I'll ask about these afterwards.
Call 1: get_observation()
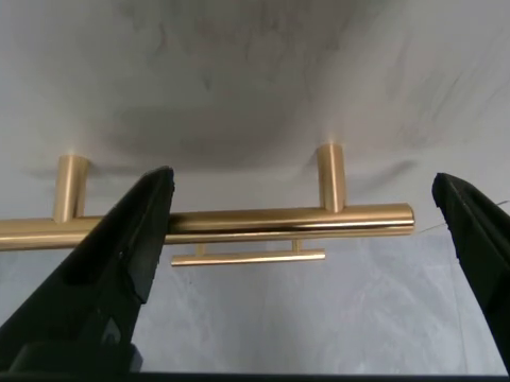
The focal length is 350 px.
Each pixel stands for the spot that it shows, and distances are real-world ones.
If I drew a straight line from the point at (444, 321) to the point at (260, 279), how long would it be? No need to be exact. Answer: 26 centimetres
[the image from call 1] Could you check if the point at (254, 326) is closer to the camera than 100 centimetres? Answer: Yes
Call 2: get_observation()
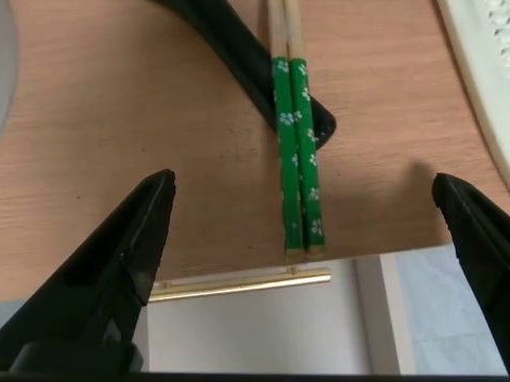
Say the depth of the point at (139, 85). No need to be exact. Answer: 16 centimetres
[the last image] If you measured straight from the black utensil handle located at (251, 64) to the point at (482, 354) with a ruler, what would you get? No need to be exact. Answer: 98 centimetres
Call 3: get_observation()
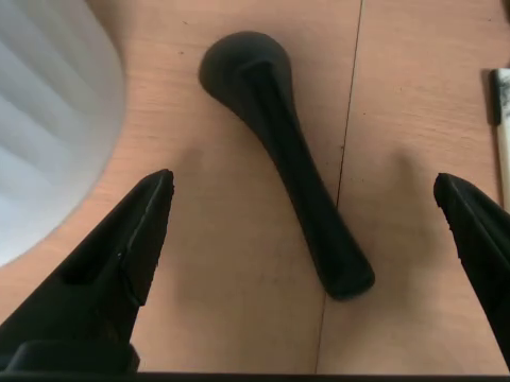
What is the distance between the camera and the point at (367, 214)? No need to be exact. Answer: 16 centimetres
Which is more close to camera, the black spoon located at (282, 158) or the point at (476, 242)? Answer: The point at (476, 242)
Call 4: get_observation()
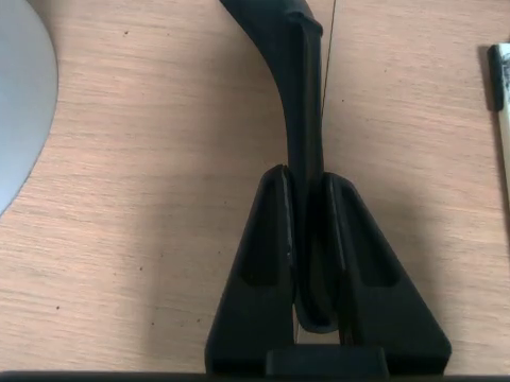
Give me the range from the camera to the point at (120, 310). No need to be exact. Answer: 13 centimetres
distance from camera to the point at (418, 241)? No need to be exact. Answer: 13 centimetres
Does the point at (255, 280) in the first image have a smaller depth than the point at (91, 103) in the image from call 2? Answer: No
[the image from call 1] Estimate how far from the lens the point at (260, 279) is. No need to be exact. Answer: 49 centimetres
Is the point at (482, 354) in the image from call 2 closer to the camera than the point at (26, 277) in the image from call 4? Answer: No
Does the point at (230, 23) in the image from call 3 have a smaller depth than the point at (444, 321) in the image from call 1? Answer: Yes
